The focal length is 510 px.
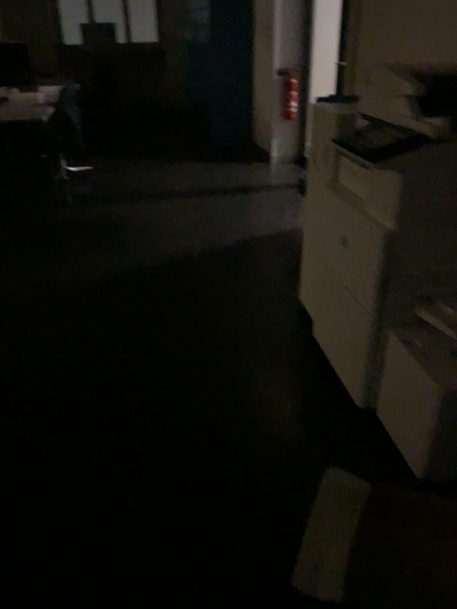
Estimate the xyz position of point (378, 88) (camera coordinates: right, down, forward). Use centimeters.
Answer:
(53, -74, 180)

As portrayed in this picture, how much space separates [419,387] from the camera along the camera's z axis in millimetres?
1597

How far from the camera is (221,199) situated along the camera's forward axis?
439cm

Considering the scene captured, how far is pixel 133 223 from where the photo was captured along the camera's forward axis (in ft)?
13.0

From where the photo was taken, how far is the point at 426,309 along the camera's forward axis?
1.70 m

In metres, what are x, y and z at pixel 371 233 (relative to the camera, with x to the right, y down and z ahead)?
(0.48, -0.22, 1.70)

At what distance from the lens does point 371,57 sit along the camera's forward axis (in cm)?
293

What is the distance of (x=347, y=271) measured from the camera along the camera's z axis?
183 cm

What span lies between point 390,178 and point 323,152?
420 mm

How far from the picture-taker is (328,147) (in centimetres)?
205

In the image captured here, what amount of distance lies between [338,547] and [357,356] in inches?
32.1

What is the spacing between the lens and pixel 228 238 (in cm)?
361

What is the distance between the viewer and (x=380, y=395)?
5.82 feet

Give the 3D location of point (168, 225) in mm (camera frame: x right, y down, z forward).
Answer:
(-450, -553, 3906)

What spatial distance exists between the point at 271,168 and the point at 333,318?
10.3 feet
